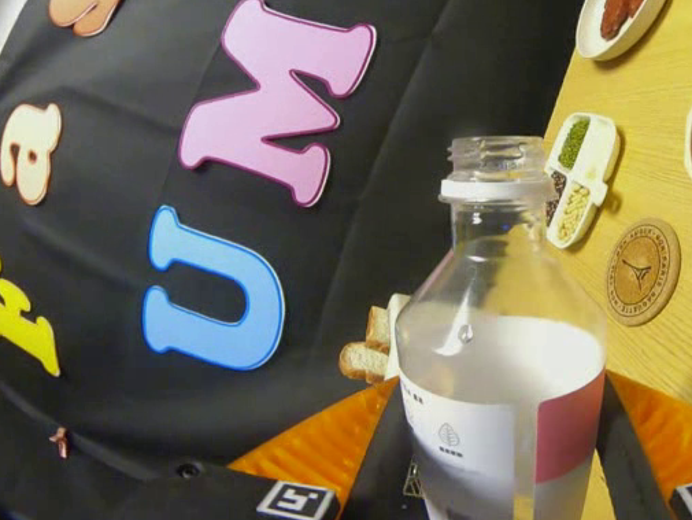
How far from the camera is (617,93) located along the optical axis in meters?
0.436

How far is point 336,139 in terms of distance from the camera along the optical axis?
2.474ft

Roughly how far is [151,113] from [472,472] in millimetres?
889

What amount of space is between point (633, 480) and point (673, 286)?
0.920 ft

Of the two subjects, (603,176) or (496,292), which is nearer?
(496,292)

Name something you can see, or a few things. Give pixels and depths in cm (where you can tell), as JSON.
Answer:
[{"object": "round brown coaster", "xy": [643, 272], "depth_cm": 31.7}, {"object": "clear uncapped bottle", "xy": [503, 346]}]

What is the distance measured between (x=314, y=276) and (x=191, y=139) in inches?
14.39

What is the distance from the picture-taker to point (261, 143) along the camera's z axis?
30.31 inches

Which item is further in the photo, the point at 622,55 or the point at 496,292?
the point at 622,55

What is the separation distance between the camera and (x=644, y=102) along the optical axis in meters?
0.376

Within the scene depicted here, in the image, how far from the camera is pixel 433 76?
2.360 ft

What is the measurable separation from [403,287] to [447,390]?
0.682 metres

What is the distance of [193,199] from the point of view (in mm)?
804

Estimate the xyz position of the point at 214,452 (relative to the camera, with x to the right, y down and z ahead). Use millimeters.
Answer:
(-337, 488, 903)

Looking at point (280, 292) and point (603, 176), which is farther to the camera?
point (280, 292)

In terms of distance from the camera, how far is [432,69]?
2.353 ft

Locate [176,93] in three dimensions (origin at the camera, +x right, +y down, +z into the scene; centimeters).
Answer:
(-35.6, -33.5, 77.9)

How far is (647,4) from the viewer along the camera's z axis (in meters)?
0.351
